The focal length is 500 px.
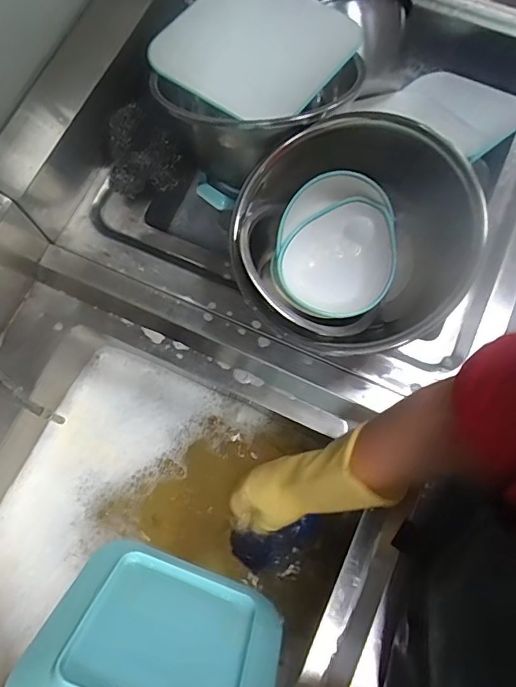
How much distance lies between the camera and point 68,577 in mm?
636

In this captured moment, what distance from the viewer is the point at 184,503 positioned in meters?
0.660

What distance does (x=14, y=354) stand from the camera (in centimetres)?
61.9

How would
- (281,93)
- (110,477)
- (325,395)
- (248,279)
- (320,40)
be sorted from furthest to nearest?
(281,93), (320,40), (110,477), (325,395), (248,279)

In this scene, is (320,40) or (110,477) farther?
(320,40)

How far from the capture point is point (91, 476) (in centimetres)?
67.1

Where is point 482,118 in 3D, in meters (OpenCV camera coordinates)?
(0.354, -0.355, 0.782)

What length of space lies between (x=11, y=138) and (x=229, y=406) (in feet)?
1.514

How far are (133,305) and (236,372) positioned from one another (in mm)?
152

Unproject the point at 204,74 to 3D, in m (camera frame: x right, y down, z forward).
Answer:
(-0.114, -0.572, 1.054)

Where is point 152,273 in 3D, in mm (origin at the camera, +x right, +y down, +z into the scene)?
(-134, -89, 632)

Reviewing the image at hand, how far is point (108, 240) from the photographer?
64.9 cm

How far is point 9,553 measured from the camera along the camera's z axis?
642 mm

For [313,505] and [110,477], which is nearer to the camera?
[313,505]

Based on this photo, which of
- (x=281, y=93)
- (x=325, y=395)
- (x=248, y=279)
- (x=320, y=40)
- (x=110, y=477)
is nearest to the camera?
(x=248, y=279)

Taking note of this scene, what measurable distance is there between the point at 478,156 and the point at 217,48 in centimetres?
56.5

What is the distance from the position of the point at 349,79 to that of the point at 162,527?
0.639 m

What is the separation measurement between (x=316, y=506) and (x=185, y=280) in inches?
12.38

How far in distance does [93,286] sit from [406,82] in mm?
686

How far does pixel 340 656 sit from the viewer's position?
52.7cm

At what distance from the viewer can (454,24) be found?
861mm

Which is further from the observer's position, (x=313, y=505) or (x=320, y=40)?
(x=320, y=40)

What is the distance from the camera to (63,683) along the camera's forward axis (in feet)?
1.284
